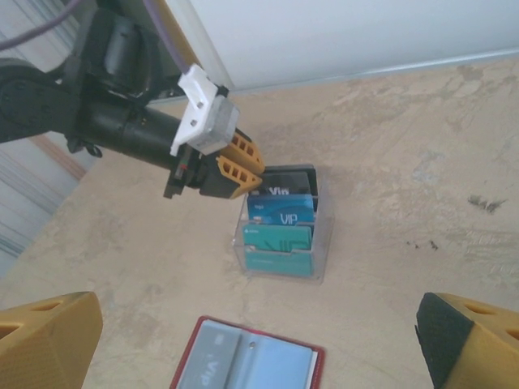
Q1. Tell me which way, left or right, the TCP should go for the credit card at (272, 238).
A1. Right, that's it.

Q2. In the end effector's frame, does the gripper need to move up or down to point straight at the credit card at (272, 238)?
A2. Move the gripper down.

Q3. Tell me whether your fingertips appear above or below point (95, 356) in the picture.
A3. In the picture, the fingertips are above point (95, 356).

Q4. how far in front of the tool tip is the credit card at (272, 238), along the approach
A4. I'd say 24.8 cm.

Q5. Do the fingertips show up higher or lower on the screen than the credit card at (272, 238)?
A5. In the picture, the fingertips appear lower than the credit card at (272, 238).

